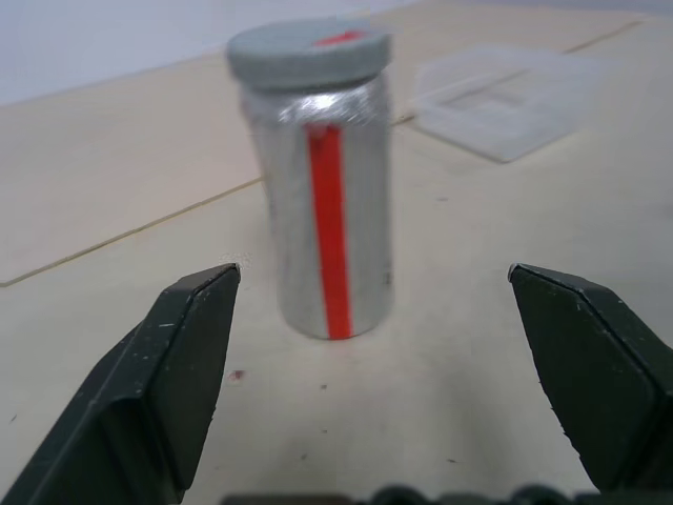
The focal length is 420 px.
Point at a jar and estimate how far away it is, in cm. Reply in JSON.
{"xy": [327, 201], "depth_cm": 12.8}
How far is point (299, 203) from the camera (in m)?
0.13
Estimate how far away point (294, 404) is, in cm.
14.6
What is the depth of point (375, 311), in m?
0.17
